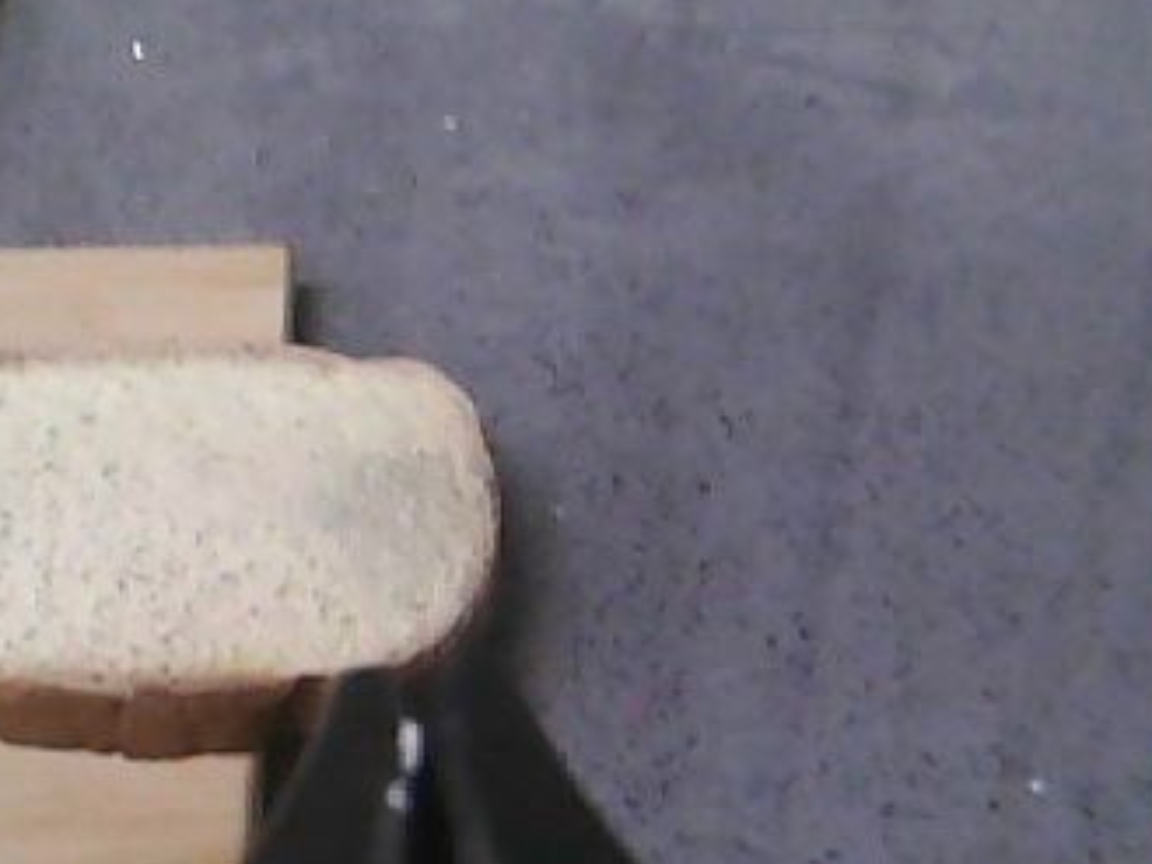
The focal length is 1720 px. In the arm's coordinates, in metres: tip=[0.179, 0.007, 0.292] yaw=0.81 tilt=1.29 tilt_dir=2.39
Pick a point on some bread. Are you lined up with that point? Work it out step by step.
Bread: pixel (131, 554)
Where the gripper would land, going straight down: below the picture
Offset right in the picture ≈ -0.068 m
Offset up in the picture ≈ 0.178 m
Picture right, in the arm's axes = (cos(yaw), sin(yaw)) = (cos(0.81), sin(0.81)) = (0.689, 0.724)
Picture up, in the arm's axes = (-sin(yaw), cos(yaw)) = (-0.724, 0.689)
Move = offset right × picture right + offset up × picture up = -0.068 × (0.689, 0.724) + 0.178 × (-0.724, 0.689) = (-0.176, 0.073) m
New position = tip + move = (0.179, 0.007) + (-0.176, 0.073) = (0.003, 0.080) m
Length of the move = √((-0.176)² + 0.073²) = 0.191 m
Lined up (within 0.02 m)? 0.191 ≥ 0.02, so no
